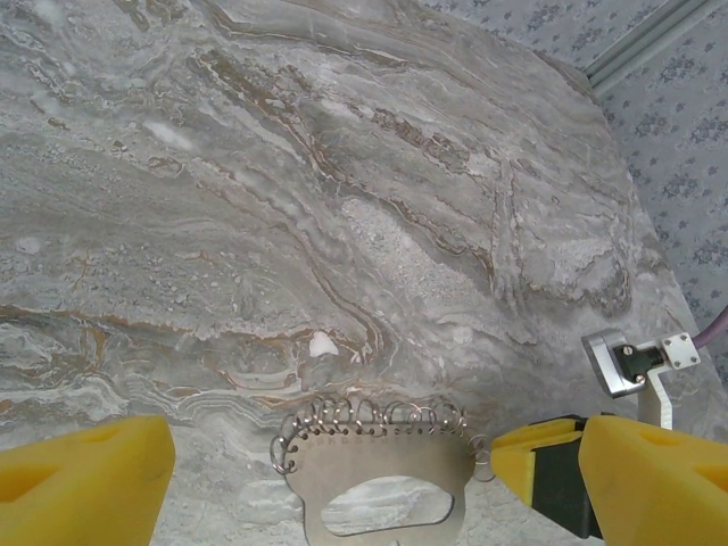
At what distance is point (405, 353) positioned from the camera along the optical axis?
0.34 metres

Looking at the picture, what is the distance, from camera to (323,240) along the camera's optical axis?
342 millimetres

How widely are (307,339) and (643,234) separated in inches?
21.83

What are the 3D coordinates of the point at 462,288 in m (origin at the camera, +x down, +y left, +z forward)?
(0.013, -0.084, 0.403)

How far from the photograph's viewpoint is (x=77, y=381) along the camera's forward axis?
229mm

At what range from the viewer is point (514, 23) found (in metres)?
0.65

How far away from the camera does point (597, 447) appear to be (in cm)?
8.8

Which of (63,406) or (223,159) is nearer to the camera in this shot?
(63,406)

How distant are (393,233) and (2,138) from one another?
26.7 centimetres

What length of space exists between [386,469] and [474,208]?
0.27 meters

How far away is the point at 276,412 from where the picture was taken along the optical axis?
0.28m

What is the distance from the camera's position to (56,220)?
0.824ft

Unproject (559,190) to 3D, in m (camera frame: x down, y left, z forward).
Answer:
(-0.104, -0.237, 0.556)

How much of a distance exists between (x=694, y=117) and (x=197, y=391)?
0.80 metres

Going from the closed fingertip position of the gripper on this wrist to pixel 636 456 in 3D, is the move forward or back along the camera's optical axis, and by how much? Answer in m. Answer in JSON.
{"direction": "back", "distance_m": 0.017}

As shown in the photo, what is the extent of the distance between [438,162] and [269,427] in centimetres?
30.4

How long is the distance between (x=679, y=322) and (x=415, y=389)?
463 mm

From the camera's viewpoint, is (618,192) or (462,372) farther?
(618,192)

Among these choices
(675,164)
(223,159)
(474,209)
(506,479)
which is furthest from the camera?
(675,164)

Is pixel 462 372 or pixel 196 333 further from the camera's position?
pixel 462 372

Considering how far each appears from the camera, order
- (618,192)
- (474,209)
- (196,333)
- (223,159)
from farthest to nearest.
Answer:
(618,192) → (474,209) → (223,159) → (196,333)

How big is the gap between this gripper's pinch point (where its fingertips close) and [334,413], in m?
0.21

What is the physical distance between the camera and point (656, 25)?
0.70 metres

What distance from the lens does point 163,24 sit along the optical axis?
0.34 m

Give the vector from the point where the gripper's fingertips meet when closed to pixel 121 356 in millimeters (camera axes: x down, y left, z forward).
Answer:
(11, 138, 151)

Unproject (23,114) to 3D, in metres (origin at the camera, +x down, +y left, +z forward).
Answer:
(-0.095, 0.206, 0.263)

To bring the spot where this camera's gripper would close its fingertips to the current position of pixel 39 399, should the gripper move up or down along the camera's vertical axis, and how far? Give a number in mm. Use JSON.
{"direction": "down", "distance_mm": 27}
